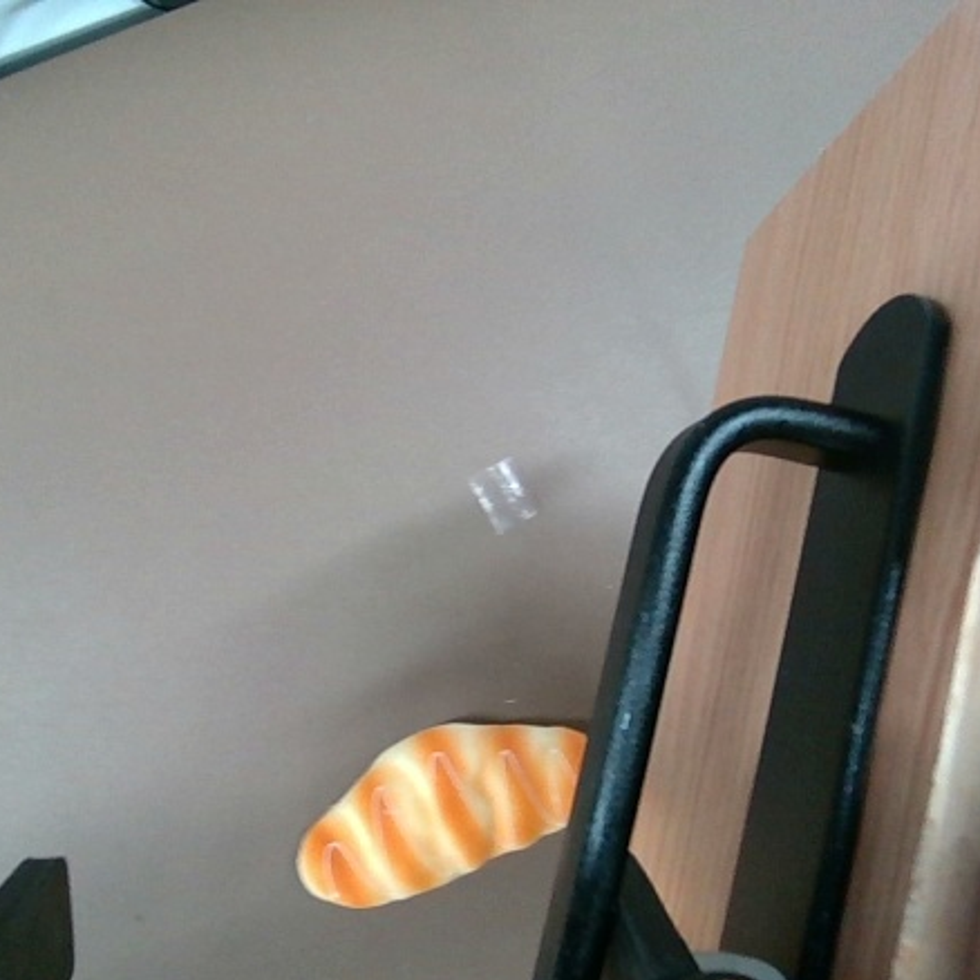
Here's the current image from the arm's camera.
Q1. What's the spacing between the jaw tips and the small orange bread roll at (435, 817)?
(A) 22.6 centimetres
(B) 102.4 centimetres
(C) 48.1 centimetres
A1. A

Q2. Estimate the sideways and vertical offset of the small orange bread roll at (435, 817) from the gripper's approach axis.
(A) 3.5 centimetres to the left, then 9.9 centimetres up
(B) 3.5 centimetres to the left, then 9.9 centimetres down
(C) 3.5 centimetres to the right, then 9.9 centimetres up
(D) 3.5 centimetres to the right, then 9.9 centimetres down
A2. D

